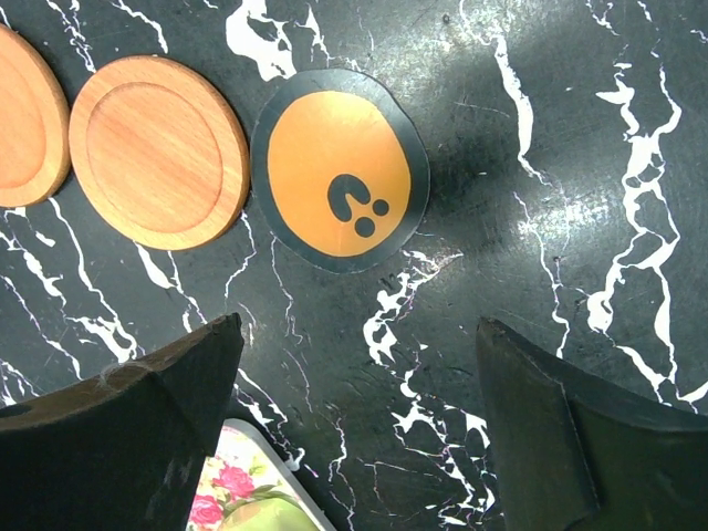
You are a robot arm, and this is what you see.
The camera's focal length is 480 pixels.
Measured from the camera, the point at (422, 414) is 0.258 m away.
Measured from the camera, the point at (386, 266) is 0.231 m away.
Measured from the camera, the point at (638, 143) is 0.188 m away.
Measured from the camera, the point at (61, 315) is 0.287 m away.
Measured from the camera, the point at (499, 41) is 0.187 m away.
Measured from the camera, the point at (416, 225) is 0.220 m away.
